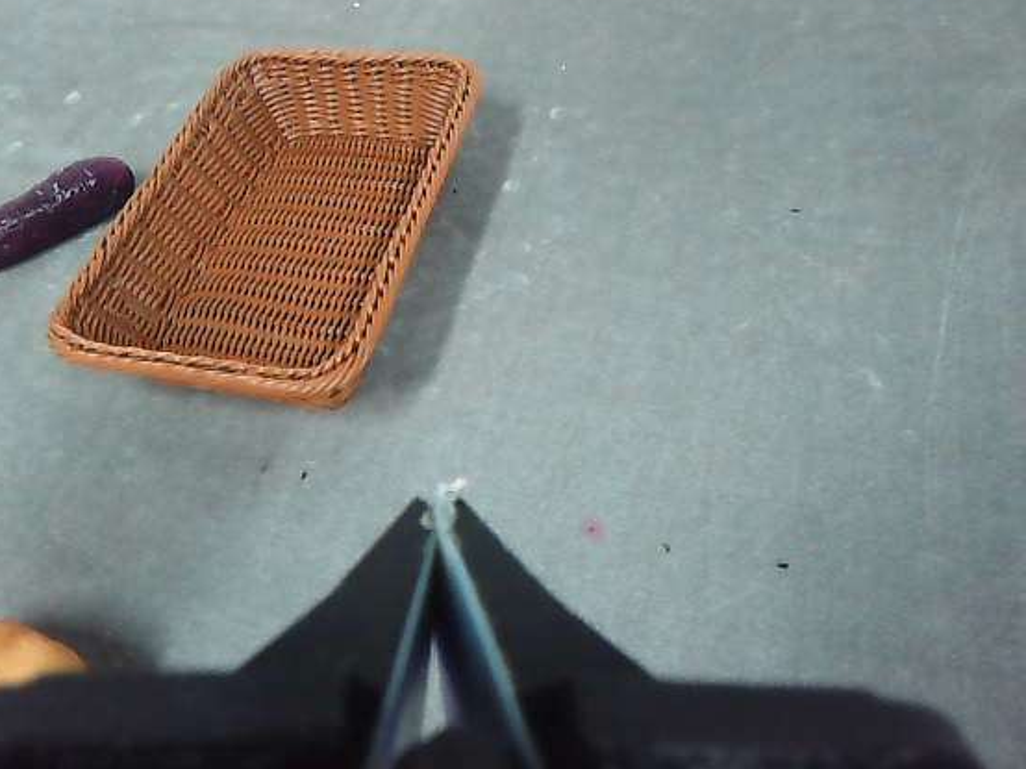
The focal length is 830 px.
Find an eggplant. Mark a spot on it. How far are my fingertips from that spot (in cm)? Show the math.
Where the fingertips would meet: pixel (447, 514), depth ≈ 13.4 cm
Eggplant: pixel (26, 221), depth ≈ 58.1 cm
Forward = object depth - fingertip depth = 58.1 - 13.4 = 44.7 cm
Right of the fingertips ≈ -29.2 cm
Down from the fingertips ≈ -11.7 cm
Straight-line distance = √(forward² + right² + down²) = √(44.7² + (-29.2)² + (-11.7)²) = 54.7 cm
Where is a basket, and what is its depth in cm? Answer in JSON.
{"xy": [275, 217], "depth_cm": 57.3}
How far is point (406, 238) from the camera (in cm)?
47.1
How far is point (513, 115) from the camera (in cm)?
62.6
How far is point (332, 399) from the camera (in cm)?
46.3
